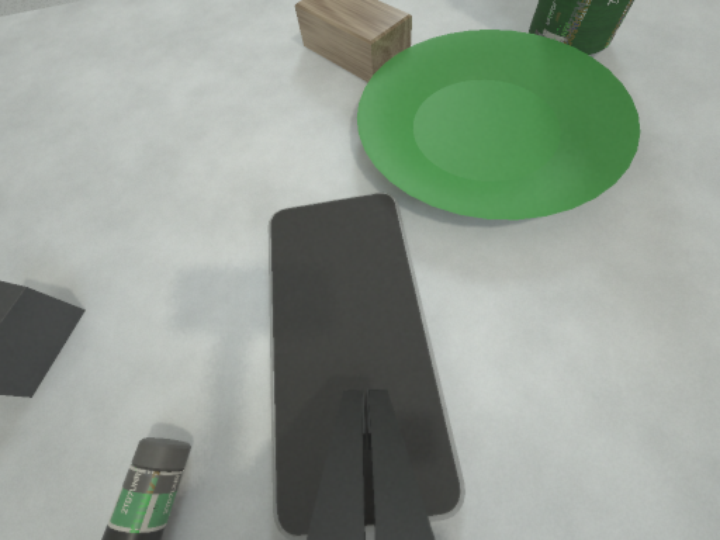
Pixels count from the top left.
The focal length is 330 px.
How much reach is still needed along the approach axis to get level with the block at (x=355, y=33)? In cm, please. About 16.3 centimetres
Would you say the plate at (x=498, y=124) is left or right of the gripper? Right
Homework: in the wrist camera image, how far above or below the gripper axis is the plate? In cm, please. 8.5 centimetres up
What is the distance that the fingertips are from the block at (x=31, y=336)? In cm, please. About 15.4 centimetres
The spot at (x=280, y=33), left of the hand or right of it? Left
